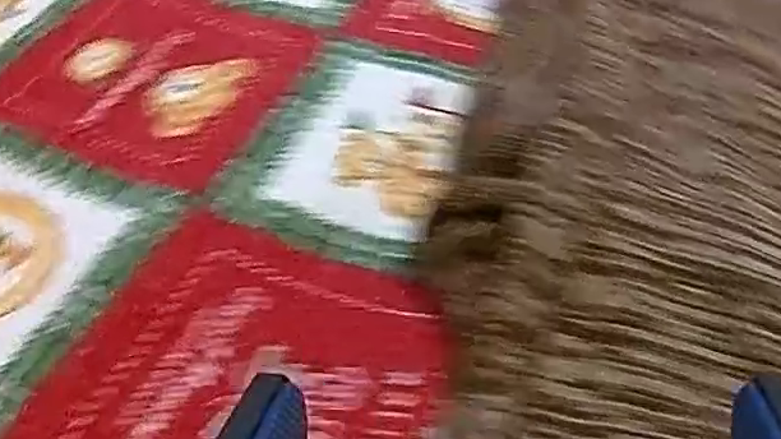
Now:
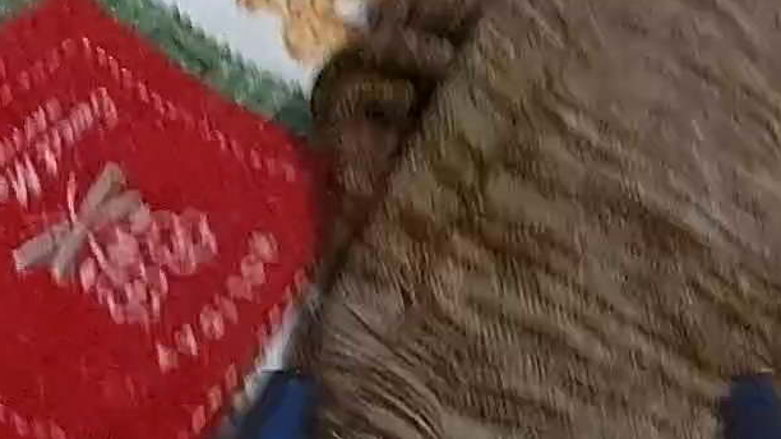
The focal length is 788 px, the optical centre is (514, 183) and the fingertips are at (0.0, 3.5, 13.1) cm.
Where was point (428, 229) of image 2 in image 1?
[527, 333]
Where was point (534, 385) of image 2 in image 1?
[637, 438]
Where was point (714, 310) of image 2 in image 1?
out of view
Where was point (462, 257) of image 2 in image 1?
[559, 348]
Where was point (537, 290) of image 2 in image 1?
[627, 360]
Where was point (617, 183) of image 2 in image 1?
[677, 254]
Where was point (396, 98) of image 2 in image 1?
[480, 230]
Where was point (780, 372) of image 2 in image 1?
out of view
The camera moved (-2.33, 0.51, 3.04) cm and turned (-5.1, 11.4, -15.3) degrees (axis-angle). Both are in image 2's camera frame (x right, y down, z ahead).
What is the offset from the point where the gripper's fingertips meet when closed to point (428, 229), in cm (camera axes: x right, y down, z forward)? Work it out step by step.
Match in image 1: (527, 333)
Lens distortion: small
With the camera's turn undone = (527, 333) rotated by (5.1, -11.4, 15.3) degrees = (340, 241)
Shift in x = 340 - 428 = -88 px
Pixels from centre = 340 - 514 = -174 px
Depth = (focal length * move right - pixels from centre * move ahead) / shift = (788 * (-2.33) - (-174) * 3.04) / (-88) = (-1836.04 - (-528.96)) / (-88) = -1307.08 / (-88) = 14.9 cm
Right of the camera = (x - centre x) * depth / focal length = (428 - 514) * 14.9 / 788 = -1.6 cm
Down from the camera = (y - centre y) * depth / focal length = (229 - 183) * 14.9 / 788 = 0.9 cm
Offset = (right, down, depth) - fingertips = (-1.6, 0.9, 14.9) - (0.0, 3.5, 13.1) = (-1.6, -2.6, 1.8) cm
Between the fingers? no
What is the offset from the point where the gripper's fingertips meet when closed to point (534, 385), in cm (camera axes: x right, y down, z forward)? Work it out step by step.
Match in image 1: (637, 438)
Lens distortion: small
With the camera's turn undone = (637, 438) rotated by (5.1, -11.4, 15.3) degrees = (420, 364)
Shift in x = 420 - 534 = -114 px
Pixels from centre = 420 - 514 = -94 px
Depth = (focal length * move right - pixels from centre * move ahead) / shift = (788 * (-2.33) - (-94) * 3.04) / (-114) = (-1836.04 - (-285.76)) / (-114) = -1550.28 / (-114) = 13.6 cm
Right of the camera = (x - centre x) * depth / focal length = (534 - 514) * 13.6 / 788 = 0.3 cm
Down from the camera = (y - centre y) * depth / focal length = (385 - 183) * 13.6 / 788 = 3.5 cm
Offset = (right, down, depth) - fingertips = (0.3, 3.5, 13.6) - (0.0, 3.5, 13.1) = (0.3, 0.0, 0.5) cm
Between the fingers? yes
